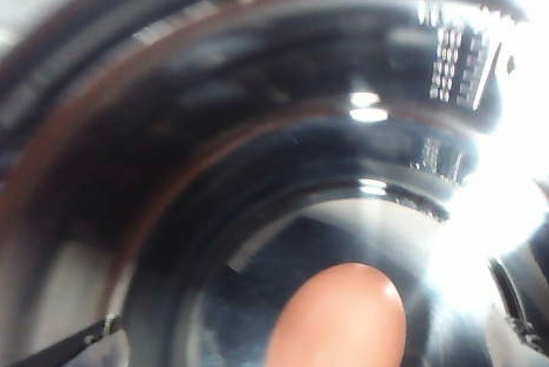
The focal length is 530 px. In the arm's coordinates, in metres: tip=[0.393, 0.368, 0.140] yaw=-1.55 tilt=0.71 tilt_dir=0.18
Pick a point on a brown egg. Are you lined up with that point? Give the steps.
Brown egg: pixel (334, 358)
Going straight down, the gripper lands at: (320, 341)
Error right in the picture ≈ 0.004 m
Error up in the picture ≈ -0.005 m
Picture right, in the arm's axes = (cos(yaw), sin(yaw)) = (cos(-1.55), sin(-1.55)) = (0.021, -1.000)
Picture up, in the arm's axes = (-sin(yaw), cos(yaw)) = (1.000, 0.021)
Move = error right * picture right + error up * picture up = 0.004 * (0.021, -1.000) + (-0.005) * (1.000, 0.021) = (-0.005, -0.004) m
New position = tip + move = (0.393, 0.368) + (-0.005, -0.004) = (0.388, 0.364) m
Length of the move = sqrt((-0.005)^2 + (-0.004)^2) = 0.006 m
Lined up (within 0.02 m)? 0.006 < 0.02, so yes
